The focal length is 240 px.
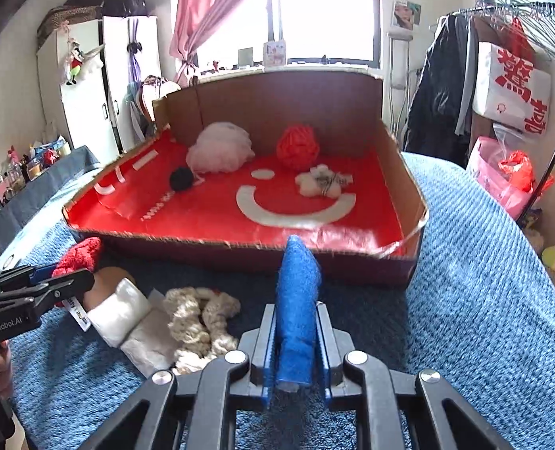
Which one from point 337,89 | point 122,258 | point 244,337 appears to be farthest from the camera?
point 337,89

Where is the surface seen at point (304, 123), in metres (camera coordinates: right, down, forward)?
(0.038, -0.154, 0.343)

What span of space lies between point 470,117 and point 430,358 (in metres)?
1.083

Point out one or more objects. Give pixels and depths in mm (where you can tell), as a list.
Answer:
- blue blanket (472, 292): 144 mm
- cream rope knot (200, 324)

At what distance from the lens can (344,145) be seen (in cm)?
35.0

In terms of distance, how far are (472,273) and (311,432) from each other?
0.187 m

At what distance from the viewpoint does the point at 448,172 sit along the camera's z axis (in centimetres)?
33.0

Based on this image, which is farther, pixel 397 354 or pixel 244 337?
pixel 397 354

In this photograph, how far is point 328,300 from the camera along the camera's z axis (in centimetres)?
15.9

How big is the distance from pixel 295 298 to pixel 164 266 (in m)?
0.146

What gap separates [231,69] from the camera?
1737 millimetres

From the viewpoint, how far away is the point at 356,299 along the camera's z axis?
157mm

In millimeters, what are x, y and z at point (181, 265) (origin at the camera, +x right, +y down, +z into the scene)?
(-83, 34, 197)

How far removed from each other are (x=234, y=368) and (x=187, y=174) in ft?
0.950

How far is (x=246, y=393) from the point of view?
63 mm

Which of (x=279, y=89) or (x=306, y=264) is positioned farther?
(x=279, y=89)

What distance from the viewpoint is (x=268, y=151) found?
382mm

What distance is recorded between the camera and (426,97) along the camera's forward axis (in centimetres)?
83.8
